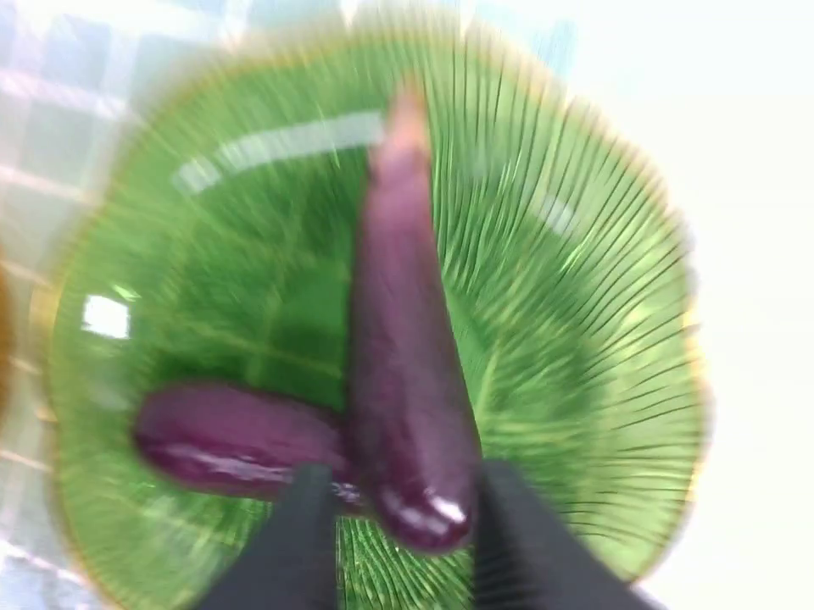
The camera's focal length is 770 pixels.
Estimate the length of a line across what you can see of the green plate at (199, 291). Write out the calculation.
True size ~ 22.4 cm
Opposite edges: (43, 328), (689, 284)
Apparent size = sqrt((689 - 43)**2 + (328 - 284)**2) = 647 px
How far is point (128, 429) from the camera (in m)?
0.294
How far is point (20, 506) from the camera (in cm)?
32.4
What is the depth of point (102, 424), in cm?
28.9
